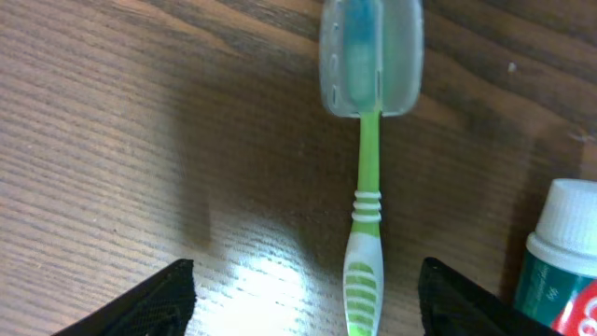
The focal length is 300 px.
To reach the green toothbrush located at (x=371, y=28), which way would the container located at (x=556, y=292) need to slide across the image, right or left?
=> left
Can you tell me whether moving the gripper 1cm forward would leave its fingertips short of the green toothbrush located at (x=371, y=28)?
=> yes
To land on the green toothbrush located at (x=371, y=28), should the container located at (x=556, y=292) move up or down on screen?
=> up
